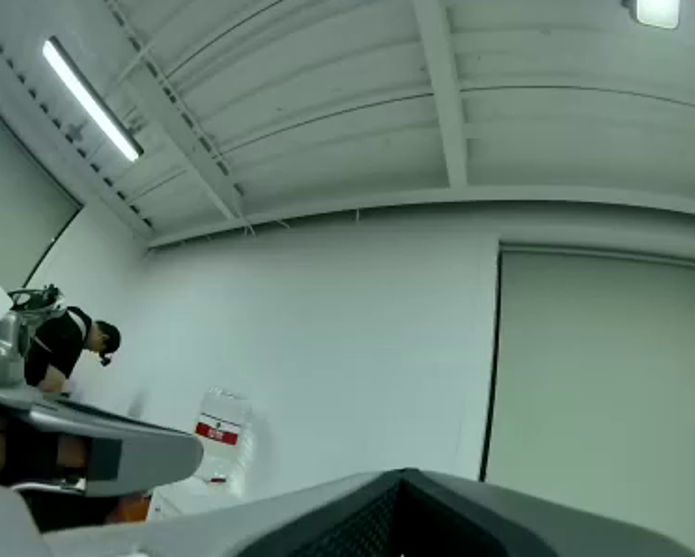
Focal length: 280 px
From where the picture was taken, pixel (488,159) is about 1.5m away.
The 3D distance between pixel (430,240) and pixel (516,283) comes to 0.6m.
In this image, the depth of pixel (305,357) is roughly 1.5m.
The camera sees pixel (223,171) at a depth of 2.2m.
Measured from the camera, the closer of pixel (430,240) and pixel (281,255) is pixel (430,240).
